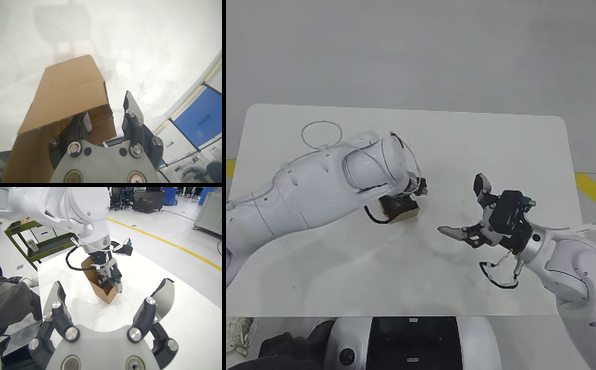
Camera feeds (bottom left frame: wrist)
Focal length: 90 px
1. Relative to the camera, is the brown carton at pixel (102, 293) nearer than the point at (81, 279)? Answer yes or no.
yes
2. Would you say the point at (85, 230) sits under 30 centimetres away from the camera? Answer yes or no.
yes
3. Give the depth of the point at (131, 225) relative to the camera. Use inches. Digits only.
96.5
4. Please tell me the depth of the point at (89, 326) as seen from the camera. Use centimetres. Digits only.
30.2
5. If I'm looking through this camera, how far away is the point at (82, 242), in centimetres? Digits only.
17.4
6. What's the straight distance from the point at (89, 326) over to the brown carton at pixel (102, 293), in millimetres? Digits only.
129
